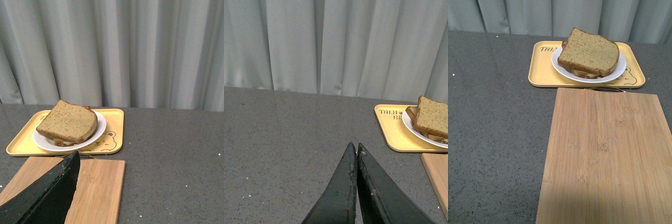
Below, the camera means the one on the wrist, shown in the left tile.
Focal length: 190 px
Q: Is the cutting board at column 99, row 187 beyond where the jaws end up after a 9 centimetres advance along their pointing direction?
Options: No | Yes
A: Yes
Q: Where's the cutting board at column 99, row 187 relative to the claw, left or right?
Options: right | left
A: left
